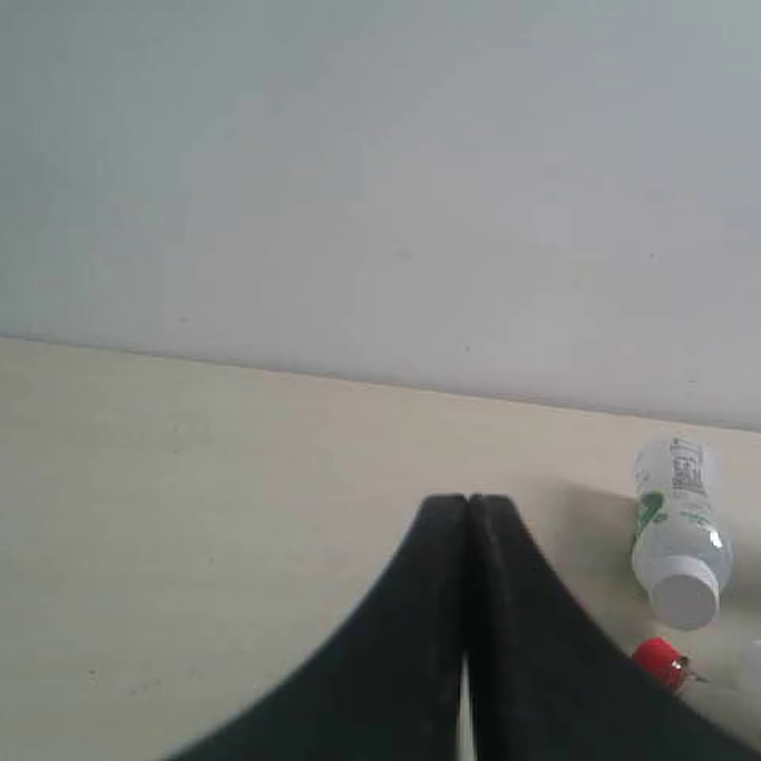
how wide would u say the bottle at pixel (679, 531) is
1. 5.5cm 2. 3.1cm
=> 1
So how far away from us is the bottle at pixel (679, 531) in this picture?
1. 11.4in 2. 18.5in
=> 2
